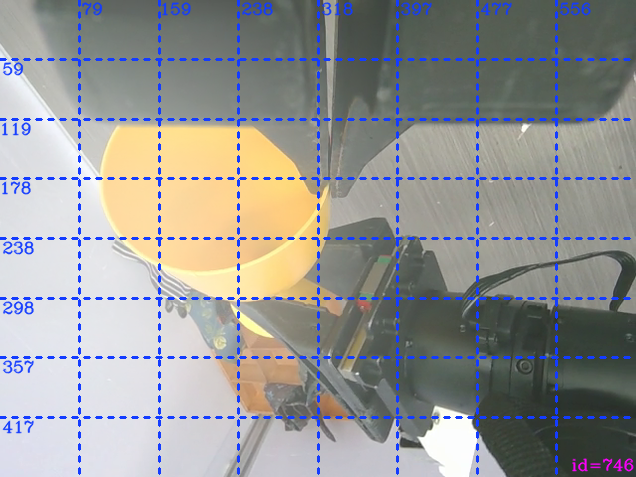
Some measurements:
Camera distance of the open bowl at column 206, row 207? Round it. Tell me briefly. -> Its depth is about 0.18 m.
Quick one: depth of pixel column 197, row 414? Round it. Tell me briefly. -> It's 0.70 m away.
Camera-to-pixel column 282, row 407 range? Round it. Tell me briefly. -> Depth: 0.68 m.
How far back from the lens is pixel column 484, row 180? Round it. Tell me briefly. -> Its depth is about 0.46 m.
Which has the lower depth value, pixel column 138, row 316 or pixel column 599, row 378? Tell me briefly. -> Pixel column 599, row 378.
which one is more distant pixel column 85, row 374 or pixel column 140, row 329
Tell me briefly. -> pixel column 140, row 329
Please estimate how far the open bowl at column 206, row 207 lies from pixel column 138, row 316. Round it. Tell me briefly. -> Looks like 0.57 m.
